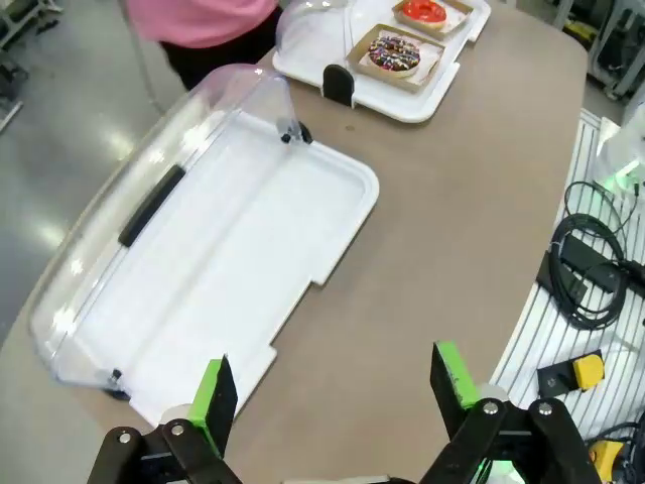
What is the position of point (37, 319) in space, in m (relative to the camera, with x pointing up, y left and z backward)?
(-0.077, 0.302, -0.299)

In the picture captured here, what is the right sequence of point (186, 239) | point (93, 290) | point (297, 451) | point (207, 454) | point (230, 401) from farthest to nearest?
point (186, 239) > point (297, 451) > point (93, 290) > point (230, 401) > point (207, 454)

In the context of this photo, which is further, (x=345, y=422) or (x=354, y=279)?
(x=354, y=279)

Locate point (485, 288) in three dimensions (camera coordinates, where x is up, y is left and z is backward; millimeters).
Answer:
(-57, -221, -458)

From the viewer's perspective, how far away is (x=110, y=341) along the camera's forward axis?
460 millimetres

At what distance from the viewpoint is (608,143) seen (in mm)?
646

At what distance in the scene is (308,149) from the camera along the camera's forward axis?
0.521m

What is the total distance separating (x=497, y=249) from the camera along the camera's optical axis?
1.560ft

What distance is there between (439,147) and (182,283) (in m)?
0.434

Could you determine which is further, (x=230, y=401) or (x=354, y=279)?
(x=354, y=279)

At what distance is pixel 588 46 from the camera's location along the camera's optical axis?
1.625 metres

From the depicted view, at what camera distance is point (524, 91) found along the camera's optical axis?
57.1cm

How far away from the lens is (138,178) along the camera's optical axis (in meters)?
0.333

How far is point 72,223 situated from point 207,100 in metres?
1.751

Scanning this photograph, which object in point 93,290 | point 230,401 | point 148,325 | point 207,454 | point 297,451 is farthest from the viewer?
point 148,325

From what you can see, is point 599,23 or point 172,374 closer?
point 172,374

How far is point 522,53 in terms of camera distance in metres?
0.608

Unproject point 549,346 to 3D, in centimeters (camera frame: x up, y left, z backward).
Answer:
(-18.1, -41.5, -55.6)

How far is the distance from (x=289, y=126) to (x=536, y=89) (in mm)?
488

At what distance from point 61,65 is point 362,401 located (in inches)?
128.98

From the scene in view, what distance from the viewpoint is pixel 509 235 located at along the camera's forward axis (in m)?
0.481

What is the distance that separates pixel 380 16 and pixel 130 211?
0.638m

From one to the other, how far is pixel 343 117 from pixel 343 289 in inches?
11.10
